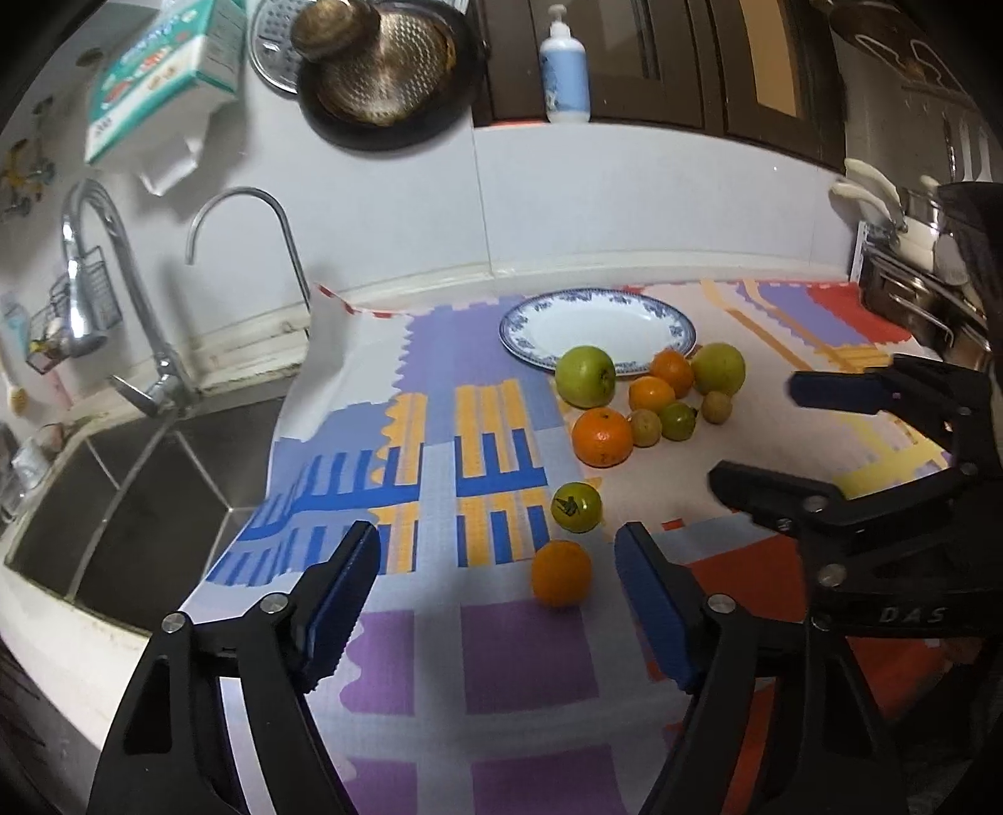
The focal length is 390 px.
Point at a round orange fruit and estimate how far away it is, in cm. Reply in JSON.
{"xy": [600, 434], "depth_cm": 24.3}
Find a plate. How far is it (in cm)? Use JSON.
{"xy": [632, 326], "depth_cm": 41.6}
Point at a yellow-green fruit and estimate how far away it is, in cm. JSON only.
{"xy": [719, 363], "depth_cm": 27.8}
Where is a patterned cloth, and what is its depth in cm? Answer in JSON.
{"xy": [464, 697], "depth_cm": 14.9}
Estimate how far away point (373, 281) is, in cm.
48.2
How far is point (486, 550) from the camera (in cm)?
21.8
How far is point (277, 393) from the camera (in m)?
0.440
